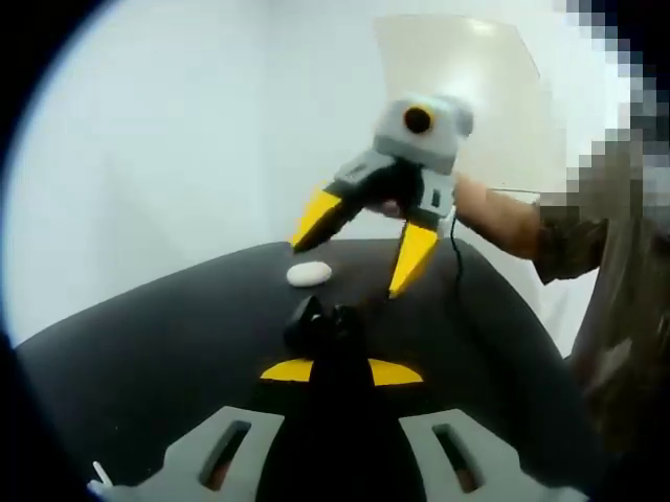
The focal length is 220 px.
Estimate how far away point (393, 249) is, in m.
0.487
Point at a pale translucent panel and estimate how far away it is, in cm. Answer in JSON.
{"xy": [471, 94], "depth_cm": 43.9}
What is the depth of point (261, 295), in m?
0.280
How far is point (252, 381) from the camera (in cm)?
12.3
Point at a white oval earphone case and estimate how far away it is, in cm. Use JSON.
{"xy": [309, 274], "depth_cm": 29.5}
